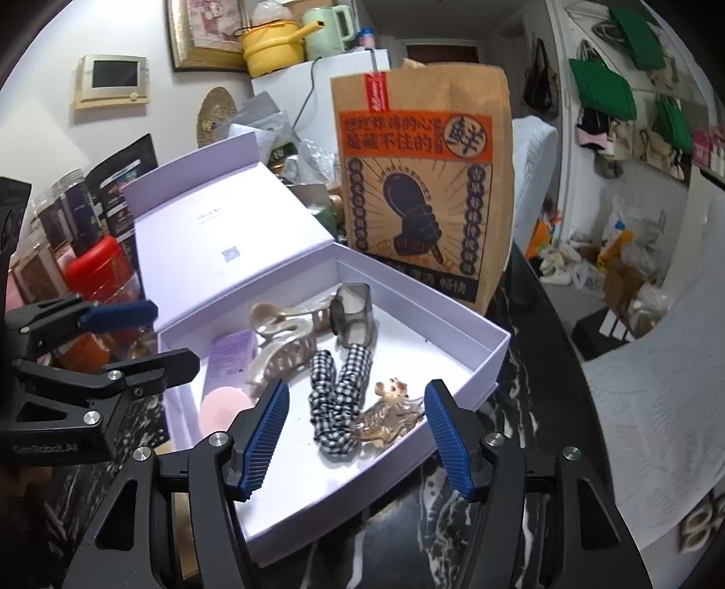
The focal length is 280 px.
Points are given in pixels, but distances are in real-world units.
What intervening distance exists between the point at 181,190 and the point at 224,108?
0.43 meters

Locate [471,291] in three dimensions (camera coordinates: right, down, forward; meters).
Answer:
(0.105, -0.016, 0.241)

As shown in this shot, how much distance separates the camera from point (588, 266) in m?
1.33

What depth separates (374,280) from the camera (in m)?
0.28

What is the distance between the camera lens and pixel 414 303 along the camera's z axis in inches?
9.53

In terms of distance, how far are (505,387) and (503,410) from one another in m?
0.02

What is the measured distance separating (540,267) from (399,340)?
5.445ft

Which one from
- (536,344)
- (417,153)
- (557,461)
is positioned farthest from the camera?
(536,344)

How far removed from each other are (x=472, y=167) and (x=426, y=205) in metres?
0.06

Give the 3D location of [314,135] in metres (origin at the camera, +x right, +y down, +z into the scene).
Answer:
(-0.152, -0.625, 0.854)

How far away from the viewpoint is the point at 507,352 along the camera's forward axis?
225mm

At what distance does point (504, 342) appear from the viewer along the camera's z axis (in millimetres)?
163

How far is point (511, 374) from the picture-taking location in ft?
0.68

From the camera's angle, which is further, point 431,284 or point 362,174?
point 431,284

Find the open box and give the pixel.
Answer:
(493, 345)

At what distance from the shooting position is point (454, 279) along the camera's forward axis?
0.800ft

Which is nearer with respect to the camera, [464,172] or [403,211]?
[464,172]

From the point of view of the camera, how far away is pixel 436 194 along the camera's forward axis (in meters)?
0.21
